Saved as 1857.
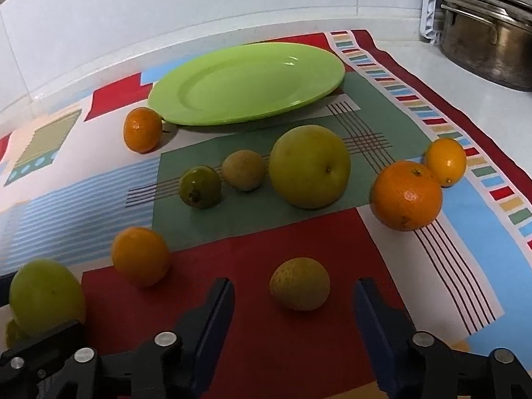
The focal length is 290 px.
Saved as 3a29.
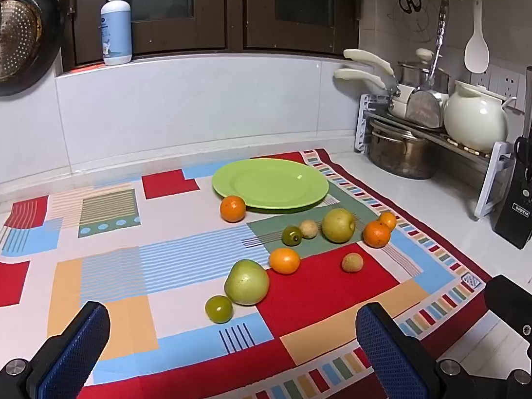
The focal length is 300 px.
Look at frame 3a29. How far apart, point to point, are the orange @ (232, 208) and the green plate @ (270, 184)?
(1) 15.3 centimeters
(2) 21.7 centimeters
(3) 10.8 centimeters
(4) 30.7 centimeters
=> 1
